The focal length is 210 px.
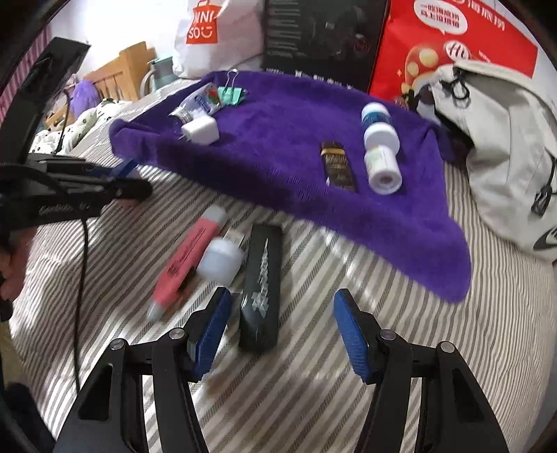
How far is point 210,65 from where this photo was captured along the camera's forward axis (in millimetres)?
306

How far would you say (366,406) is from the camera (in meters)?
0.088

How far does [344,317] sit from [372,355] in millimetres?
31

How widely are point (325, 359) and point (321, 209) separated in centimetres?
9.1

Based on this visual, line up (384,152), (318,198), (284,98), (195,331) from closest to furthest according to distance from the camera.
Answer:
(195,331), (318,198), (384,152), (284,98)

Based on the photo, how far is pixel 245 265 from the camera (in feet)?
0.440

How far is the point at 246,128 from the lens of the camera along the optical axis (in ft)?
0.702

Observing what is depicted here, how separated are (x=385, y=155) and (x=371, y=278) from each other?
0.101 m

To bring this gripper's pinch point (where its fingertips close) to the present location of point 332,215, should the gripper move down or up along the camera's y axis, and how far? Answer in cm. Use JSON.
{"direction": "up", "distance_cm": 5.0}

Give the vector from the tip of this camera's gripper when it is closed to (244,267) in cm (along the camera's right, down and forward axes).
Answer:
(-2.5, -1.8, 0.4)

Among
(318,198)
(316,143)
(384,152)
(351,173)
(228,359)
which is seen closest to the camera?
(228,359)

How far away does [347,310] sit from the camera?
94 mm

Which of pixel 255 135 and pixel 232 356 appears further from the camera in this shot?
pixel 255 135

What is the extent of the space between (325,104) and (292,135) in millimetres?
95

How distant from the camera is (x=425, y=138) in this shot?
193 millimetres

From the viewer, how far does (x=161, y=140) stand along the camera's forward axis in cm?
15.5

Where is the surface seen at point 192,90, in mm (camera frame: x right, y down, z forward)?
(-132, -215, 238)

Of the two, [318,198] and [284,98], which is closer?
[318,198]

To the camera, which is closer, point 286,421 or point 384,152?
point 286,421

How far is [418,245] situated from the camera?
4.31 inches

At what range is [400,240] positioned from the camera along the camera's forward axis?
0.378ft

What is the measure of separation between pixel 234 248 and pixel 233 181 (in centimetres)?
5.5

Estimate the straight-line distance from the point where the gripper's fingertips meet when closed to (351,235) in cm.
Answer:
5.9

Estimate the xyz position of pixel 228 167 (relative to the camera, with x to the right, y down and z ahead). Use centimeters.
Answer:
(-3.8, -4.9, 14.0)

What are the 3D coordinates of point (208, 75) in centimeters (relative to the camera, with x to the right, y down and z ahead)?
(-12.2, -26.6, 26.3)

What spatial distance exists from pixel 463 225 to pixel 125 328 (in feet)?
0.998

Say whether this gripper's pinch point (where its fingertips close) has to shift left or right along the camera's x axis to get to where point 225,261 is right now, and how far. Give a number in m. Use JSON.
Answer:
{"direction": "left", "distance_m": 0.033}
